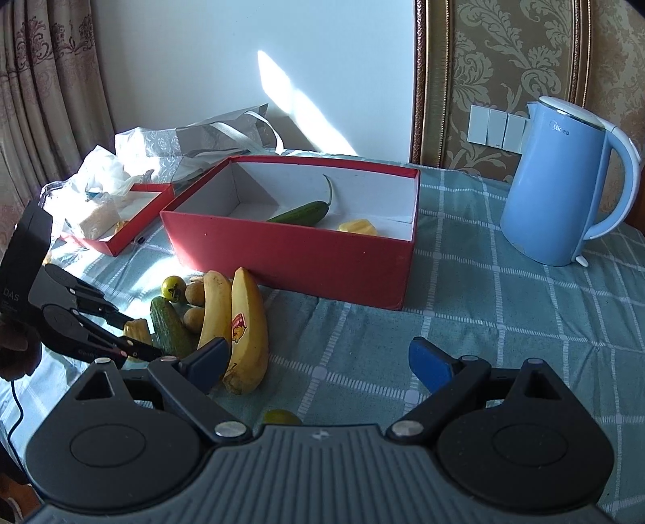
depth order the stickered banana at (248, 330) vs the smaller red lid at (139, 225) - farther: smaller red lid
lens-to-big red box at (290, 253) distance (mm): 316
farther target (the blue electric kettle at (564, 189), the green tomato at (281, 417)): blue electric kettle
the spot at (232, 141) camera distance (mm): 699
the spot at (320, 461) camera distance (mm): 48
